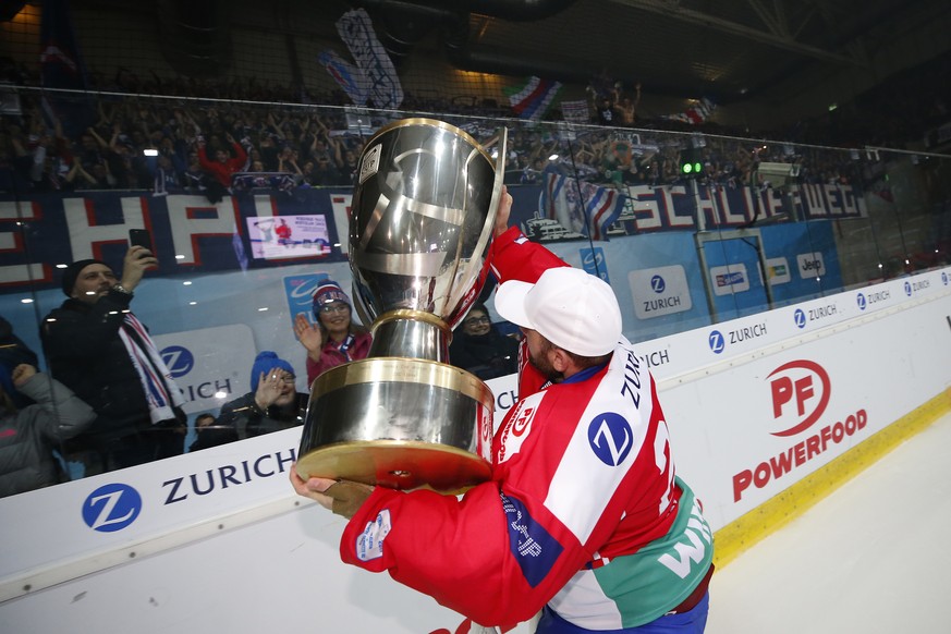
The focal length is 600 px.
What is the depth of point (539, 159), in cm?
457.7
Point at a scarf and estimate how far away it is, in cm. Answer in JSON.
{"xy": [150, 370], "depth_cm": 289.7}
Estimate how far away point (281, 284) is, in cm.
331.8
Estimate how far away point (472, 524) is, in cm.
174.6
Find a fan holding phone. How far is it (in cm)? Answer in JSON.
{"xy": [112, 364], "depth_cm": 282.8}
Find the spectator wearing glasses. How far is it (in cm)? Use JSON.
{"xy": [330, 331], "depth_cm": 338.4}
